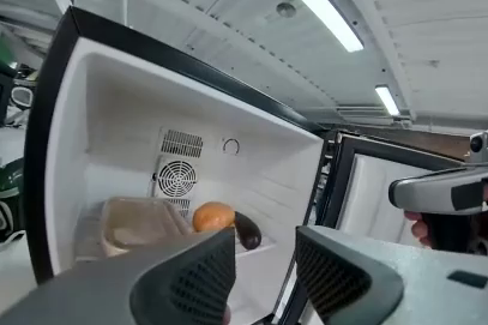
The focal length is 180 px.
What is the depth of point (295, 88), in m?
4.190
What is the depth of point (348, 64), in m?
2.690
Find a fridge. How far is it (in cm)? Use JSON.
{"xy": [127, 110], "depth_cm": 28.2}
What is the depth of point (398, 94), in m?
2.970
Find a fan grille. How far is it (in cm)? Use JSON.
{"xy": [178, 179], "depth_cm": 35.9}
